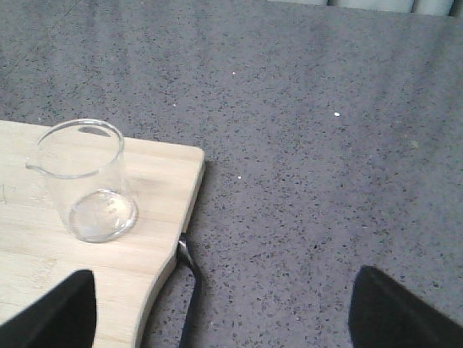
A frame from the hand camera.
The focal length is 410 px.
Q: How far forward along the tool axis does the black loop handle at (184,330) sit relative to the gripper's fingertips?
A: approx. 3.3 inches
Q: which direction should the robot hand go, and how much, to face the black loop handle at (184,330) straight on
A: 1.0 inches to the left; 3.2 inches down
